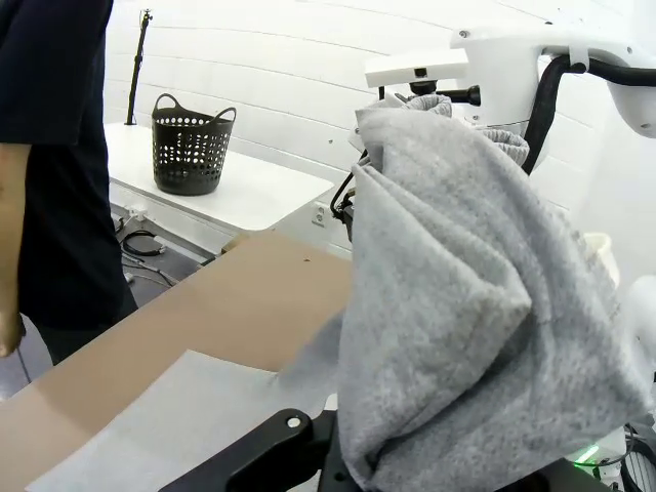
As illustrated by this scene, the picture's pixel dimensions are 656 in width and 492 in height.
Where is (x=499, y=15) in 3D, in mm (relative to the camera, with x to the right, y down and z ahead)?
(754, -1030, 1266)

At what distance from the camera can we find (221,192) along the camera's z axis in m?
1.003

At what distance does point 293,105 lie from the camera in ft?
5.546

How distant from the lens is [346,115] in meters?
1.624

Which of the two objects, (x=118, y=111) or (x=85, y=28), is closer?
(x=85, y=28)

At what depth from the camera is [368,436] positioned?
3.03 inches

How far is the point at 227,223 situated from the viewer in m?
0.860

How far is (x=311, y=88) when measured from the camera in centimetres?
163.7

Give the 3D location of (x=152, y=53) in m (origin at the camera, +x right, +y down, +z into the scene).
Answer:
(-1.070, -1.206, 1.864)

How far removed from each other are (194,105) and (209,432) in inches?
76.10

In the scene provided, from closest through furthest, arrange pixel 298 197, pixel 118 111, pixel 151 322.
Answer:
pixel 151 322 < pixel 298 197 < pixel 118 111

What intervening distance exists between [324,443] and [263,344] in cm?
44.1

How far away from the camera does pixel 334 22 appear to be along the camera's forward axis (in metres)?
1.491

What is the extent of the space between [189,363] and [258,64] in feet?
5.388

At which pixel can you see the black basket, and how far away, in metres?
(193, 144), 0.862 metres

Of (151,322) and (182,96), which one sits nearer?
(151,322)

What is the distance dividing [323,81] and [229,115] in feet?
1.787

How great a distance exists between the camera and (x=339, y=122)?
5.394ft
